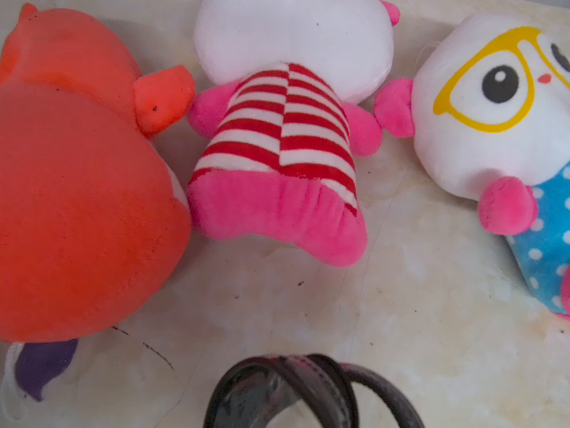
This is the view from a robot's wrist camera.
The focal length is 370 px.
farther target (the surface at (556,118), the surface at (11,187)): the surface at (556,118)
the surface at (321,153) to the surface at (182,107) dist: 3 inches
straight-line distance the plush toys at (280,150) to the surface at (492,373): 7 inches
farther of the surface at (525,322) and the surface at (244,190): the surface at (525,322)
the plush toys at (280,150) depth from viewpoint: 7 inches
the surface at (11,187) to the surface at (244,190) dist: 3 inches
